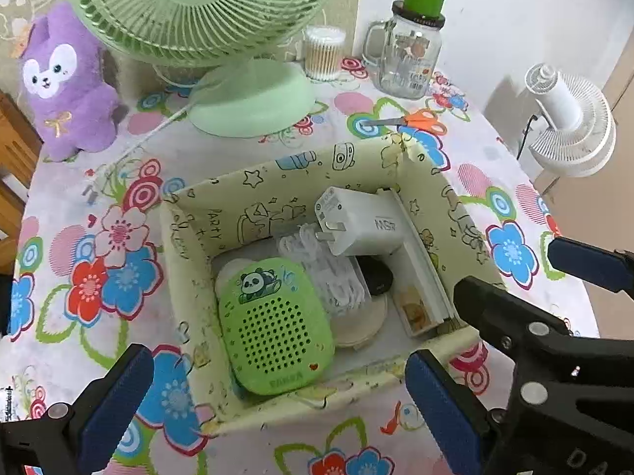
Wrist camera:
the white charger at (x=358, y=221) width, estimated: 0.05 m
range to the purple plush rabbit at (x=72, y=101): 0.28 m
3D distance between the purple plush rabbit at (x=72, y=101) and the white charger at (x=358, y=221): 0.36 m
